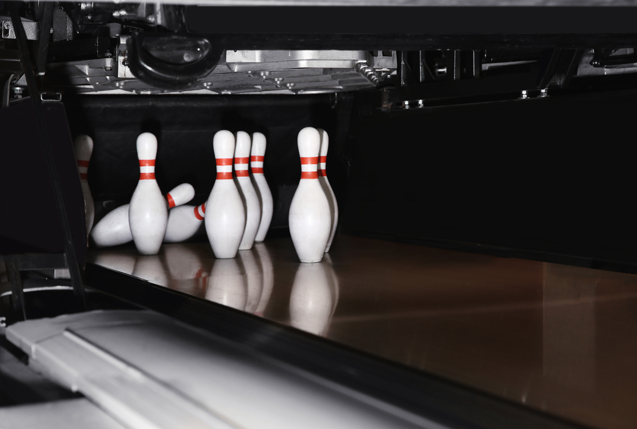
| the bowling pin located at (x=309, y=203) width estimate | 0.11 meters |
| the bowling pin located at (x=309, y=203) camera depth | 2.72 meters |
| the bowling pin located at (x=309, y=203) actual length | 0.38 meters |
